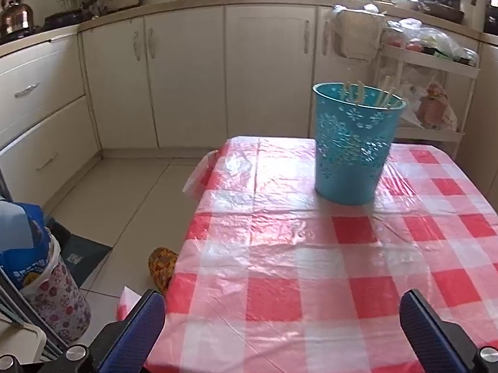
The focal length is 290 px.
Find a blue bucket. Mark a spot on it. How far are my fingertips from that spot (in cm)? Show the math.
Where the fingertips would meet: at (279, 286), depth ≈ 13.1 cm
Blue bucket: at (354, 149), depth ≈ 37.1 cm
Forward = object depth − fingertip depth = 37.1 − 13.1 = 24.0 cm
Right of the fingertips ≈ 9.8 cm
Down from the fingertips ≈ -11.5 cm
Straight-line distance = √(forward² + right² + down²) = √(24.0² + 9.8² + (-11.5)²) = 28.4 cm
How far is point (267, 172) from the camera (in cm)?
49.8
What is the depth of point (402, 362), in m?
0.227
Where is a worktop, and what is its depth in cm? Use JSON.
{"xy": [330, 281], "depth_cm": 31.5}
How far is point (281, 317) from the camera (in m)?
0.272
